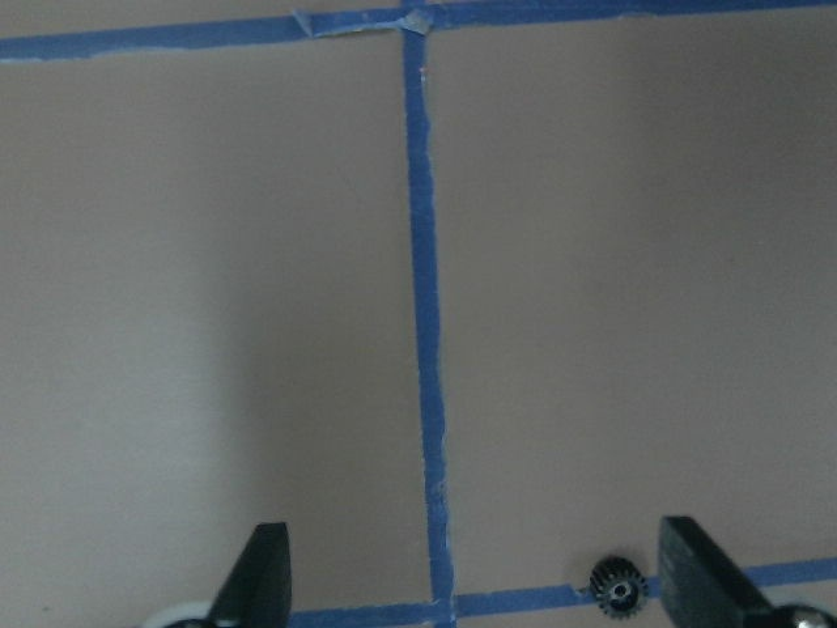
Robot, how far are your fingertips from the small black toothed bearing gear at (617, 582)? 12.4 centimetres, roughly.
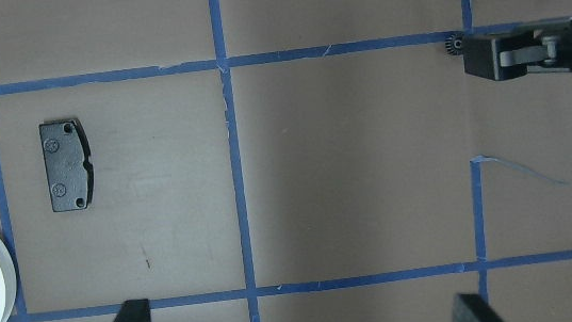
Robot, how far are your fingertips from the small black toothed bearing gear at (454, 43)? 38.9 centimetres, roughly.
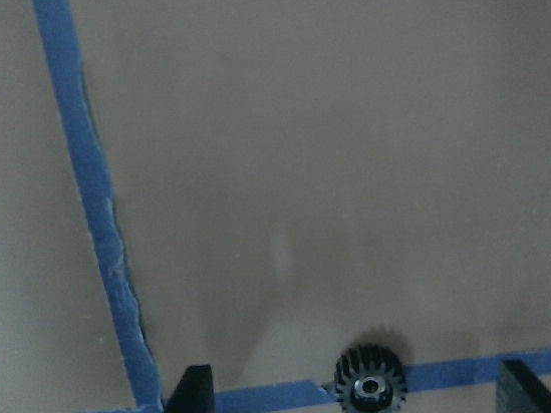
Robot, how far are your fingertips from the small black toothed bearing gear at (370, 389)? 1.5 centimetres, roughly.
